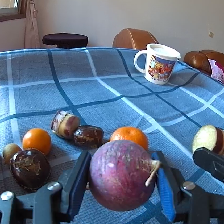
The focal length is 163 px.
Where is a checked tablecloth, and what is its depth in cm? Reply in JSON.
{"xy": [99, 91], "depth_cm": 34.6}
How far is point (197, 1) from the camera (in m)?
1.987
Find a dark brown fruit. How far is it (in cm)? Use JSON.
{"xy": [30, 168], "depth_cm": 13.4}
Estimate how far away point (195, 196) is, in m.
0.067
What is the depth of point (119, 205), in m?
0.087
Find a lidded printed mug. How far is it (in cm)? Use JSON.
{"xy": [159, 67], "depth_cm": 42.1}
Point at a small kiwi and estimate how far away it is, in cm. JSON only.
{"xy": [11, 152], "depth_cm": 14.4}
